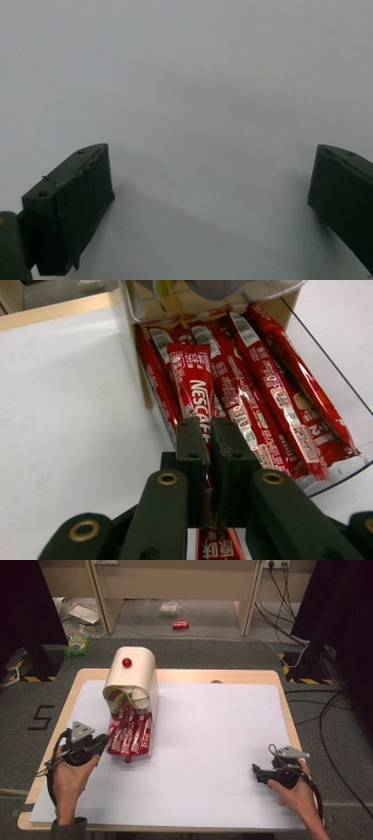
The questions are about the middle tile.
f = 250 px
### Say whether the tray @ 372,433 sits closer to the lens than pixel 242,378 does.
no

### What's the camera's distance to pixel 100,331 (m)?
roughly 0.320 metres

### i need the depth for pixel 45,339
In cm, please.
roughly 31.4 centimetres

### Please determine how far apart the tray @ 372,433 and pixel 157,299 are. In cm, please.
roughly 21.3 centimetres

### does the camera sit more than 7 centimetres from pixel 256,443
yes

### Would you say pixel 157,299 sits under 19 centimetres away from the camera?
yes

